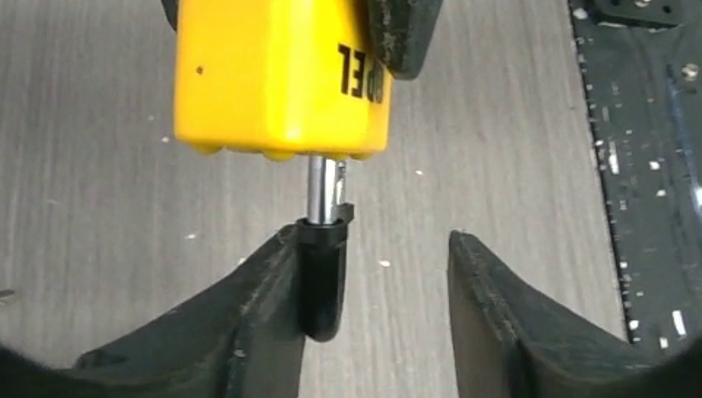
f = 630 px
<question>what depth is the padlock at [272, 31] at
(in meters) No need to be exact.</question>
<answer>0.09 meters.</answer>
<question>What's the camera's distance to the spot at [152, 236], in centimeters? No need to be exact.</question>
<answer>27 centimeters.</answer>
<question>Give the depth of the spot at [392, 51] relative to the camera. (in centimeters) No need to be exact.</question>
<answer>10 centimeters.</answer>
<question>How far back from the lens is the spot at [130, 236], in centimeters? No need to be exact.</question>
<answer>27 centimeters.</answer>
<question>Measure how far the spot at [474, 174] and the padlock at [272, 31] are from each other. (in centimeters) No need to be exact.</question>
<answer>24 centimeters.</answer>
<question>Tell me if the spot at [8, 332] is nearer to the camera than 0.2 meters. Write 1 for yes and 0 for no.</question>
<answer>0</answer>
